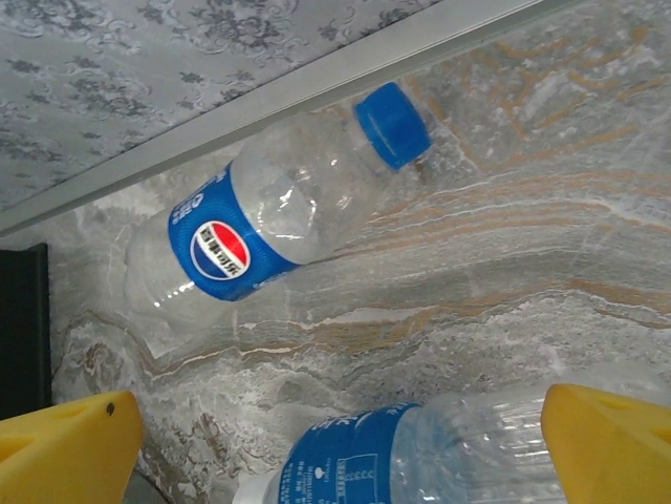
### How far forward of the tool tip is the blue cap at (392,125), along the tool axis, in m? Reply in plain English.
The gripper's remaining advance to be level with the blue cap at (392,125) is 0.084 metres.

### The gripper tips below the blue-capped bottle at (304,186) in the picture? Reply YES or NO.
YES.

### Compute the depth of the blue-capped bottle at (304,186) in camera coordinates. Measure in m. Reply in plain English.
In this image, the depth of the blue-capped bottle at (304,186) is roughly 0.156 metres.

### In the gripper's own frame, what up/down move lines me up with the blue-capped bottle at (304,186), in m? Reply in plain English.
The up/down offset of the blue-capped bottle at (304,186) from the tool axis, in the end effector's frame, is 0.028 metres up.

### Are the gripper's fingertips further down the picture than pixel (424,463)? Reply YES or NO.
NO.

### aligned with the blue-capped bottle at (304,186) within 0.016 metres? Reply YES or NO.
NO

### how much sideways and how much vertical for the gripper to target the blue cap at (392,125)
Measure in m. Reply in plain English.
To line the gripper up with the blue cap at (392,125), it should move 0.019 metres right and 0.050 metres up.

